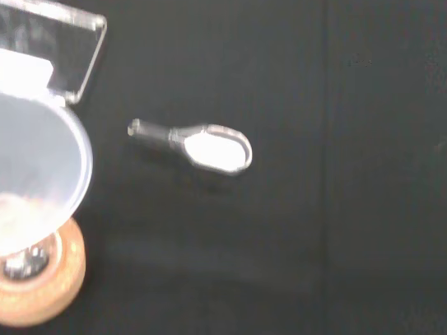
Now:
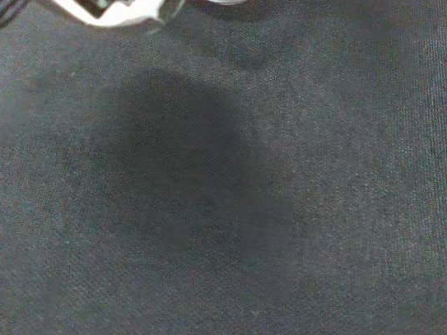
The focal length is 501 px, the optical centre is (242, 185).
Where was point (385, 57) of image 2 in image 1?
[273, 206]
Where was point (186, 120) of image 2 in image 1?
[211, 225]
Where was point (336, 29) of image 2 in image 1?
[258, 194]
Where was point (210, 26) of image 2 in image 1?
[217, 190]
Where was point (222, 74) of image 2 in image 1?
[222, 209]
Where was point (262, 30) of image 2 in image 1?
[234, 193]
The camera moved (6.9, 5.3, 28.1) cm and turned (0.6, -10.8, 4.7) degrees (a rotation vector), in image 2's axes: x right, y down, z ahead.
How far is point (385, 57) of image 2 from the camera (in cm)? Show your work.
In image 1: (273, 206)
Lens distortion: small
With the camera's turn undone = (273, 206) rotated by (-0.6, 10.8, -4.7) degrees = (372, 205)
Parallax in y = 205 − 57 = 148 px
Pixels from centre = 205 − 185 = 20 px
Depth = (focal length × move down − pixels from centre × move ahead) / parallax = (501 × 5.3 − 20 × 28.1) / 148 = (2655.3 − 562) / 148 = 2093.3 / 148 = 14.1 cm
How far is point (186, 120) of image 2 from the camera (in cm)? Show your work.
In image 1: (211, 225)
Lens distortion: small
With the camera's turn undone = (211, 225) rotated by (-0.6, 10.8, -4.7) degrees = (309, 229)
Parallax in x = 309 − 186 = 123 px
Pixels from centre = 309 − 242 = 67 px
Depth = (focal length × move right − pixels from centre × move ahead) / parallax = (501 × 6.9 − 67 × 28.1) / 123 = (3456.9 − 1882.7) / 123 = 1574.2 / 123 = 12.8 cm
